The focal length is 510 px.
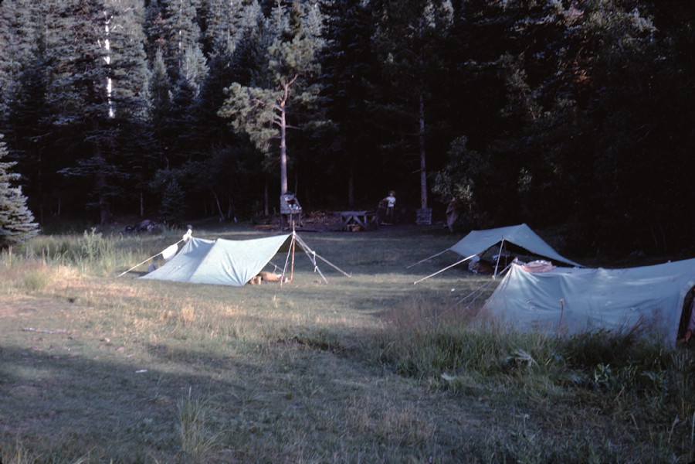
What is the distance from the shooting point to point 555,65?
2123 cm

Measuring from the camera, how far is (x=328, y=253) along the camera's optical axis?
1989 cm

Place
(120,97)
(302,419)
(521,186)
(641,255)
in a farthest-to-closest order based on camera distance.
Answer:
1. (120,97)
2. (521,186)
3. (641,255)
4. (302,419)

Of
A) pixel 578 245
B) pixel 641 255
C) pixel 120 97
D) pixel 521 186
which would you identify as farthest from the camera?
pixel 120 97

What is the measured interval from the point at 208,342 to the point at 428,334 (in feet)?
9.58

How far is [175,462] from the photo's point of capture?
3.37 meters

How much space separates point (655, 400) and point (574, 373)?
94cm

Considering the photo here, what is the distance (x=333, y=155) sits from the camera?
1337 inches

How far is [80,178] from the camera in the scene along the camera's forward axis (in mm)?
44656

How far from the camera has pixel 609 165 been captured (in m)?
13.6

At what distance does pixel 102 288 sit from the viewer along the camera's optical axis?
11.5 m

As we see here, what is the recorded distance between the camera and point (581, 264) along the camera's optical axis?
1401 centimetres

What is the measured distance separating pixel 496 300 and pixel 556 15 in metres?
16.5

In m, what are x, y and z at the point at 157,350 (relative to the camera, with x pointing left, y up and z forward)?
(2.39, -1.49, 6.43)

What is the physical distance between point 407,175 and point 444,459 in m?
31.8

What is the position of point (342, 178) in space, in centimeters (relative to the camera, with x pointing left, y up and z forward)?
(37, 399, 3806)

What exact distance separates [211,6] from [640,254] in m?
64.0

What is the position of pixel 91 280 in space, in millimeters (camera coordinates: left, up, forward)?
(6653, -1254, 13289)

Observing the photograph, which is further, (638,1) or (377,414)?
(638,1)

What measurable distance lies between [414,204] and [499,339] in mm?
27756

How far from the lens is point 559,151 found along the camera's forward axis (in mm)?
16781

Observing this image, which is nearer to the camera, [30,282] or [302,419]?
[302,419]

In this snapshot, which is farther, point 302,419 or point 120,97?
point 120,97
